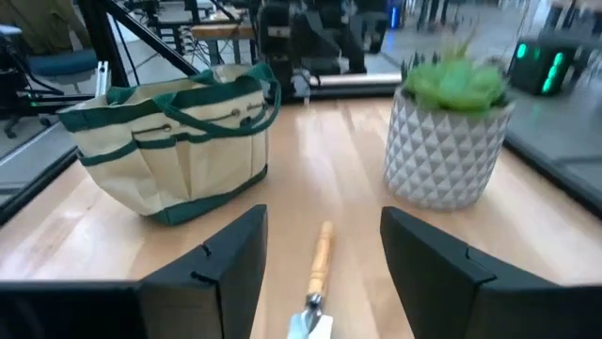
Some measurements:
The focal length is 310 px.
Question: Assuming camera axes x right, y up, z backward, what's the position vector of the wooden tool handle with respect to the gripper fingertips, in inches?
Answer: (0.4, -2.9, -7.3)

